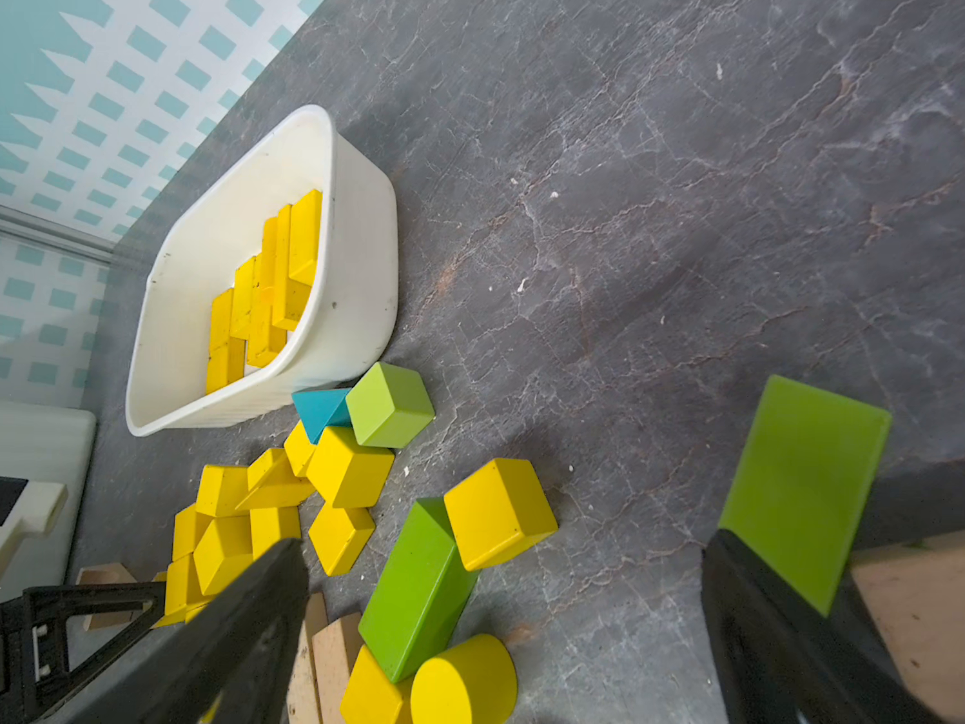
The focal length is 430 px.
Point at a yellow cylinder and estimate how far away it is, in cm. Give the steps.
Location: (467, 679)
Edge pixels: (414, 679), (516, 679)
Apparent size = 516 - 414 = 102 px
Physical size ≈ 4.0 cm
Distance = focal length · physical size / apparent size = 430 · 4.0 / 102 = 16.9 cm
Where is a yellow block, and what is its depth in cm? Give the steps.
Location: (338, 532)
Edge pixels: (321, 564), (353, 508)
Apparent size = √((353 - 321)² + (564 - 508)²) = 64 px
Physical size ≈ 3.5 cm
Distance = focal length · physical size / apparent size = 430 · 3.5 / 64 = 23.5 cm
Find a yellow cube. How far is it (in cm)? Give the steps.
Location: (502, 518)
Edge pixels: (452, 531), (542, 491)
Apparent size = √((542 - 452)² + (531 - 491)²) = 98 px
Physical size ≈ 4.0 cm
Distance = focal length · physical size / apparent size = 430 · 4.0 / 98 = 17.6 cm
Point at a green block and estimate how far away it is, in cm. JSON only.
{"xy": [811, 453], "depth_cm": 11.8}
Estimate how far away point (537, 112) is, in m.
0.245
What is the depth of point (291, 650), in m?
0.087
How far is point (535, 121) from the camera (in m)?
0.244
